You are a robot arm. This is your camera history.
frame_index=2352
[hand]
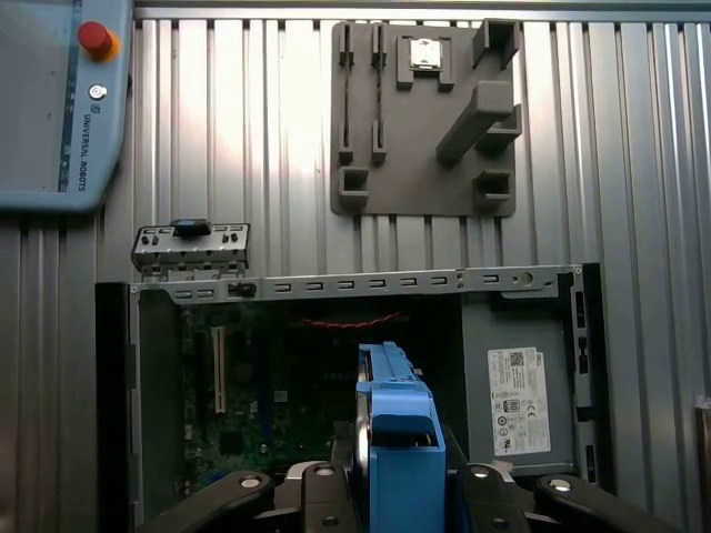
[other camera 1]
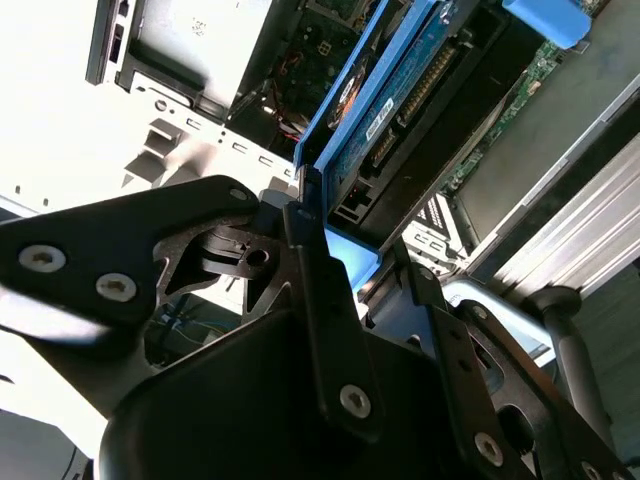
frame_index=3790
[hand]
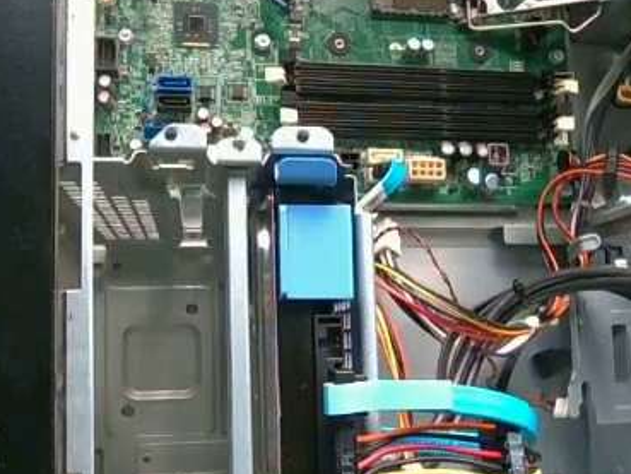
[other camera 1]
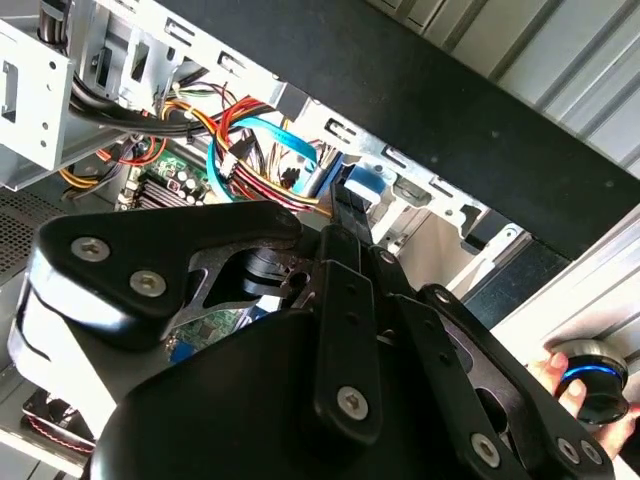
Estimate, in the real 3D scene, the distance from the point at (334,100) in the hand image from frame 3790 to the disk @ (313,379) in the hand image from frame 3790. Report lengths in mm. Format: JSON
{"answer_mm": 195}
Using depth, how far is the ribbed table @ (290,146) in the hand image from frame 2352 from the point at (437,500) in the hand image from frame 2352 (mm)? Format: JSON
{"answer_mm": 436}
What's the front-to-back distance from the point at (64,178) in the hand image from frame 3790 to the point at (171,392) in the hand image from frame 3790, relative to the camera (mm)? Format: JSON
{"answer_mm": 161}
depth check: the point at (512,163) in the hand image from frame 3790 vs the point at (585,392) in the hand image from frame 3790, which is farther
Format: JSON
{"answer": "point at (512,163) in the hand image from frame 3790"}
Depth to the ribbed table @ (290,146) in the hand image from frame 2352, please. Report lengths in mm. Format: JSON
{"answer_mm": 489}
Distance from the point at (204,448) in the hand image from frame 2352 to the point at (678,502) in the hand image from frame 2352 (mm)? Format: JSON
{"answer_mm": 519}
